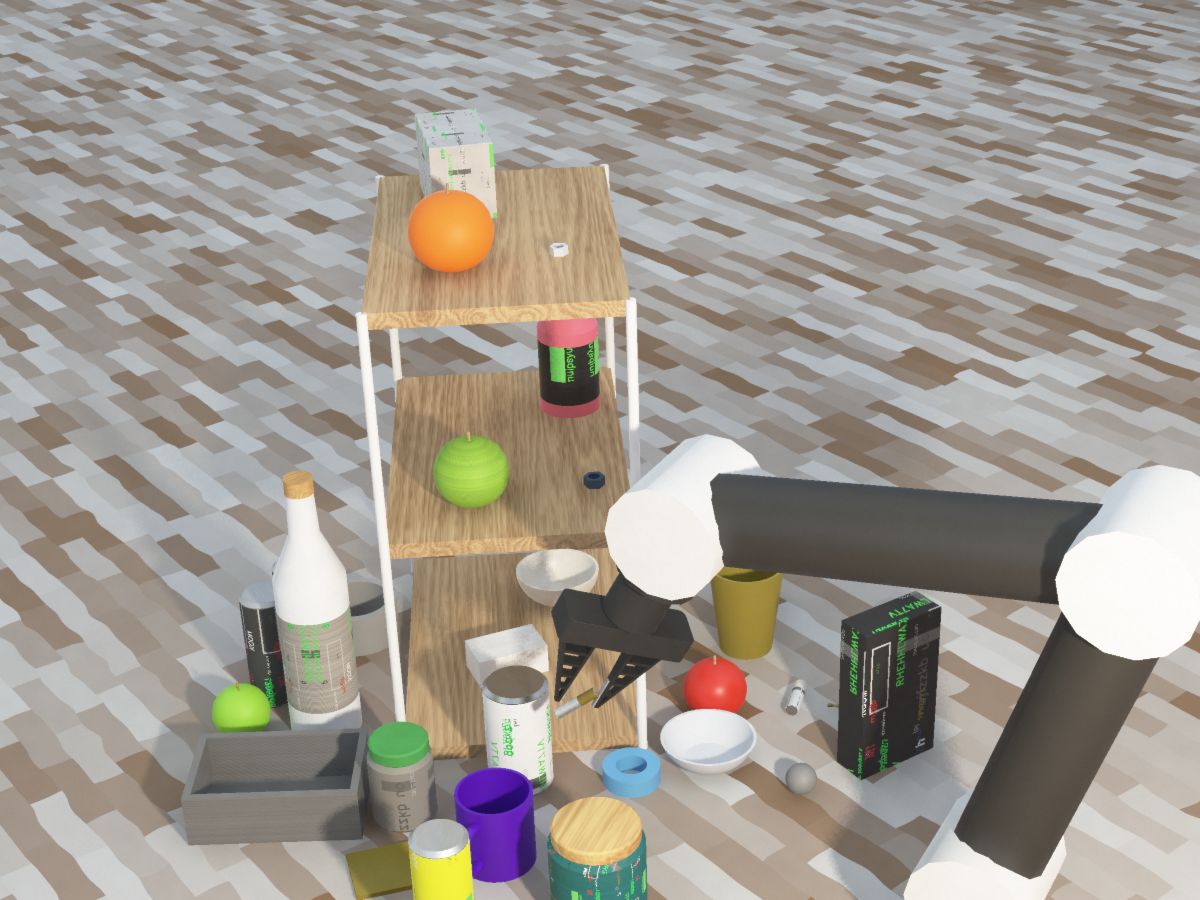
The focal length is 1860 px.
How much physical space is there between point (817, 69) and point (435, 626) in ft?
7.939

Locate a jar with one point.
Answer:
(401, 776)

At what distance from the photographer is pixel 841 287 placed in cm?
305.8

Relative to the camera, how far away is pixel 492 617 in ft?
7.083

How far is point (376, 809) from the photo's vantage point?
1.835 m

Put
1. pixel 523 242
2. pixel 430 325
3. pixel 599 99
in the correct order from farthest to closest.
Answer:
pixel 599 99 > pixel 523 242 > pixel 430 325

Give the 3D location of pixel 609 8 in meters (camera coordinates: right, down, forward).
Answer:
(0.024, -1.131, 4.773)

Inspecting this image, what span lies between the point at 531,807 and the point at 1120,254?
5.922 ft

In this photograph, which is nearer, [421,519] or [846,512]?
[846,512]

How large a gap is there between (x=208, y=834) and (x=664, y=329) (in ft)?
4.361

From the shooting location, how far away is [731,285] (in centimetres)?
308.1

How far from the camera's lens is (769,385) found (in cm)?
273.2

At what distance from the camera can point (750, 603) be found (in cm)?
204.8

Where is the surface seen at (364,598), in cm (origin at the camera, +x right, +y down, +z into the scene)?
(-27.7, 17.4, 218.9)

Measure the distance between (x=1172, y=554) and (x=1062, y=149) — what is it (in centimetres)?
246.6

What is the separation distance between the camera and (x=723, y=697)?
6.420 ft

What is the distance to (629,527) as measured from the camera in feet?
5.258

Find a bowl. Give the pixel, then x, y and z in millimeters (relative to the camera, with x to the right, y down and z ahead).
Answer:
(708, 740), at (114, 304, 1951)

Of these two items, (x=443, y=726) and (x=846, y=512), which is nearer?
(x=846, y=512)
